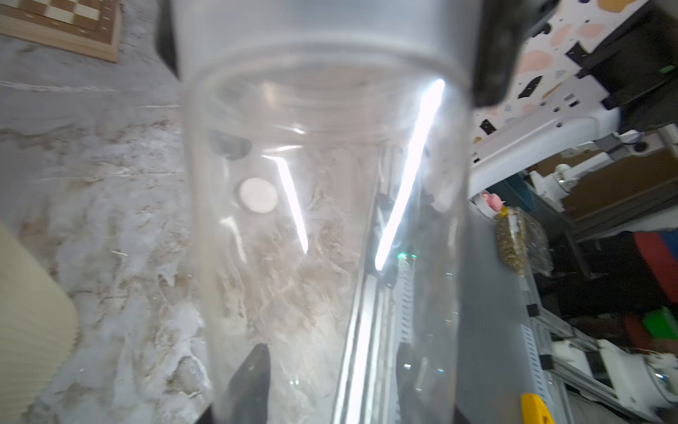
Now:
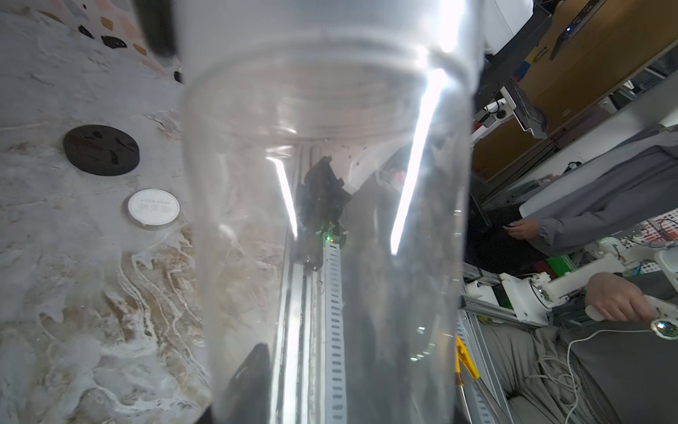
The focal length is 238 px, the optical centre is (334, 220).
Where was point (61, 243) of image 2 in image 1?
[181, 213]
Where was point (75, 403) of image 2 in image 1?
[174, 366]
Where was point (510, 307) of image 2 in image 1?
[609, 385]
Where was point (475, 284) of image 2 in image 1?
[565, 344]
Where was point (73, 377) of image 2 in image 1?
[175, 341]
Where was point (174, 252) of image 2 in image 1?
[268, 241]
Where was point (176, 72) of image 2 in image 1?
hidden
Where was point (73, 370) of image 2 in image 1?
[176, 335]
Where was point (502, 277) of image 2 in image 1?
[602, 344]
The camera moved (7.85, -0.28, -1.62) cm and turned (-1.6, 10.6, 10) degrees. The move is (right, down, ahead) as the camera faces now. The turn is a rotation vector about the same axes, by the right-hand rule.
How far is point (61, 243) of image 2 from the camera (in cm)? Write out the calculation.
Match in image 1: (181, 213)
Lens distortion: small
Without the rotation = (181, 213) rotated by (1.6, -10.6, -10) degrees = (110, 240)
Parallax in x = 110 - 61 = 49 px
Pixels from centre = 110 - 334 = -224 px
Depth = (focal length · move right - pixels from centre · move ahead) / parallax = (238 · 7.85 - (-224) · (-1.62)) / 49 = (1868.3 - 362.88) / 49 = 1505.42 / 49 = 30.7 cm
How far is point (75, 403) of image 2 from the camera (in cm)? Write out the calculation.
Match in image 1: (174, 366)
Lens distortion: small, but non-square pixels can throw off triangulation
Depth by eye ≈ 24.2 cm
